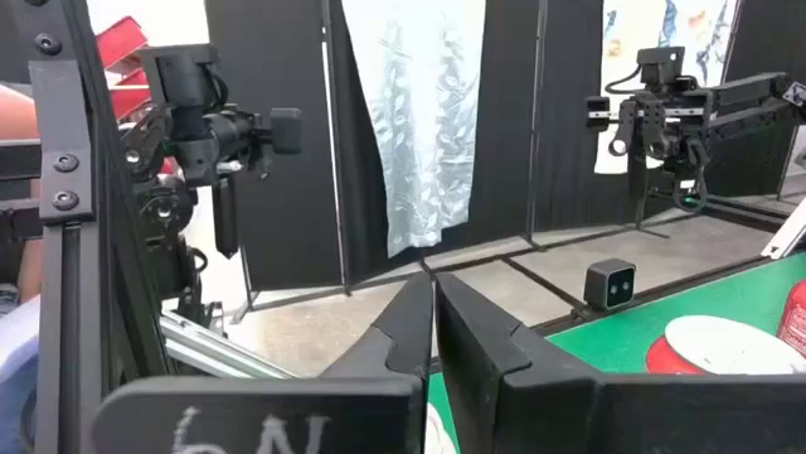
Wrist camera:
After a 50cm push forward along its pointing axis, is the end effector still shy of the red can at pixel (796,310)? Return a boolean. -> false
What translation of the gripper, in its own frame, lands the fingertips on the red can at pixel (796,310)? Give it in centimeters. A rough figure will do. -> right by 35cm, down by 15cm, forward by 22cm
